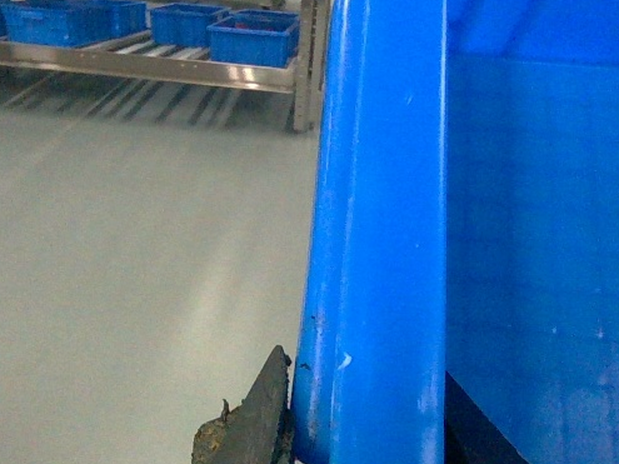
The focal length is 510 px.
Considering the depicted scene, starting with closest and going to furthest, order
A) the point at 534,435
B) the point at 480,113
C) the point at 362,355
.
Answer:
the point at 362,355 → the point at 534,435 → the point at 480,113

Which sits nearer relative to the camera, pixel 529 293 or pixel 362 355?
pixel 362 355

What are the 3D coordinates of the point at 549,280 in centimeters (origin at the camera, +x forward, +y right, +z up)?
(24.7, 11.7, -2.4)

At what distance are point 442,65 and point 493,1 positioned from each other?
18.7cm

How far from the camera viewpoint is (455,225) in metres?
0.255

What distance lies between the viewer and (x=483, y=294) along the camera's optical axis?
24.3cm

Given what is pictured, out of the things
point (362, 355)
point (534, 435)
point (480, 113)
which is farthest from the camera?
point (480, 113)

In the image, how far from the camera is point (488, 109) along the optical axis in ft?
0.916

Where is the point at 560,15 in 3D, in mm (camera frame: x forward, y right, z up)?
(252, 123, 106)

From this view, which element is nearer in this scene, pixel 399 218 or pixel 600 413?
pixel 399 218

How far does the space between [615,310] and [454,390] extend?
20.2 cm

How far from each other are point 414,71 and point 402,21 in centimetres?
1.2

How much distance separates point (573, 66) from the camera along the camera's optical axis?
0.289 metres

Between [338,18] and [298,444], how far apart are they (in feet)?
0.286

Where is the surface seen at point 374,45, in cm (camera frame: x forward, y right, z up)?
(9.0, 1.1, 3.3)

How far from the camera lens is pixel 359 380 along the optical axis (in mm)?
70

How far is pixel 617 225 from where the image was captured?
259mm

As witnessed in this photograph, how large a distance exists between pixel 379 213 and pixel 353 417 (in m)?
0.030

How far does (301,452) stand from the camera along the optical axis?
8.1cm

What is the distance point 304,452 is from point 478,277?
185 mm

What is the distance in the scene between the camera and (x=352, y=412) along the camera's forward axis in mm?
68

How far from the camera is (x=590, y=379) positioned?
230mm

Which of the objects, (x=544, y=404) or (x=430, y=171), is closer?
(x=430, y=171)
